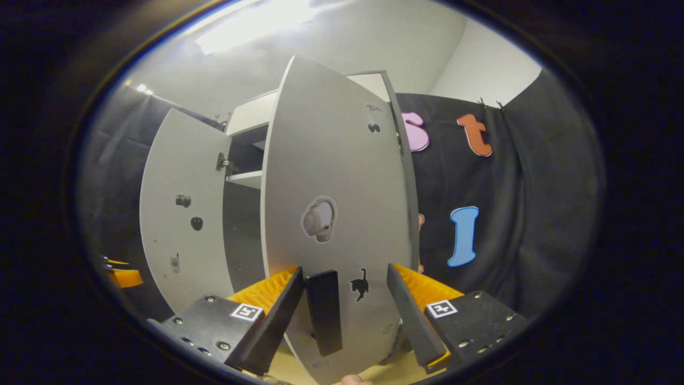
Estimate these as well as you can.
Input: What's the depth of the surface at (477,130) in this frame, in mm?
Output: 619 mm
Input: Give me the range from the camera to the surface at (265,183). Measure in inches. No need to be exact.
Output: 6 in
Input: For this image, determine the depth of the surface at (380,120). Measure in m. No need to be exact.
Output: 0.29 m
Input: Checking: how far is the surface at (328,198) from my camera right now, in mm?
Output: 192 mm
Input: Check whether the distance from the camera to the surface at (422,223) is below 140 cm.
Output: yep
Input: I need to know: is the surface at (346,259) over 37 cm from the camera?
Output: nope
